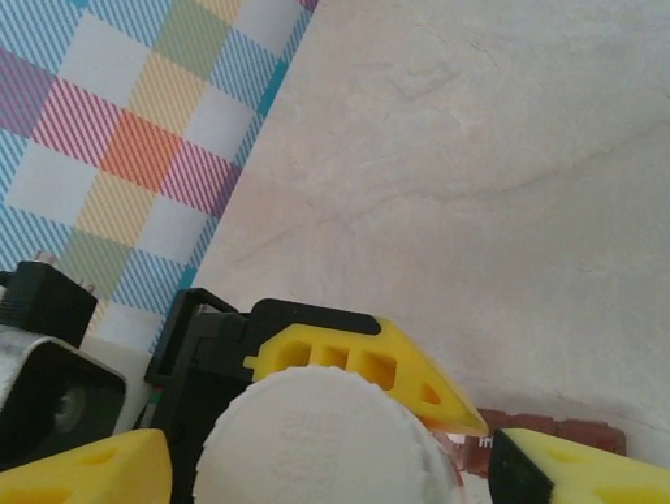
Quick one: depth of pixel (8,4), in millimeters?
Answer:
It's about 583 mm away.
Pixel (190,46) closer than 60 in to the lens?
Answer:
yes
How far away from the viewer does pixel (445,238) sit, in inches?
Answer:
Close to 16.3 in.
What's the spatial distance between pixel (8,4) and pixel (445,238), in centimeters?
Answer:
Estimated: 56.8 cm.
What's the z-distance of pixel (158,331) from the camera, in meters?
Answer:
Somewhere near 0.795 m.
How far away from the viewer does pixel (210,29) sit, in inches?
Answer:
Somewhere near 28.3 in.
